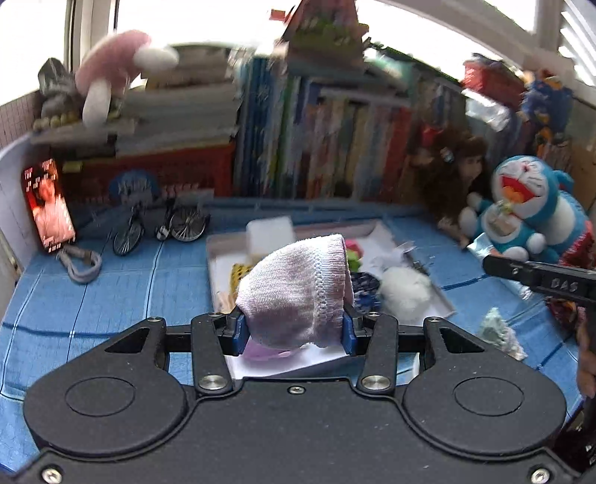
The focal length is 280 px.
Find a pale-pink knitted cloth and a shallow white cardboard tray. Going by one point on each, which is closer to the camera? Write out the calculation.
Pale-pink knitted cloth: pixel (290, 299), depth ≈ 12.1 cm
Shallow white cardboard tray: pixel (226, 249), depth ≈ 40.9 cm
Compare the depths: 12.1 < 40.9
Closer: pale-pink knitted cloth
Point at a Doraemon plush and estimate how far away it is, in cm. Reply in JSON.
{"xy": [532, 177], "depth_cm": 39.2}
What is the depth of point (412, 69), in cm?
48.8
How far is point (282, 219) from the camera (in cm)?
38.7
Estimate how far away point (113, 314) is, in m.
0.291
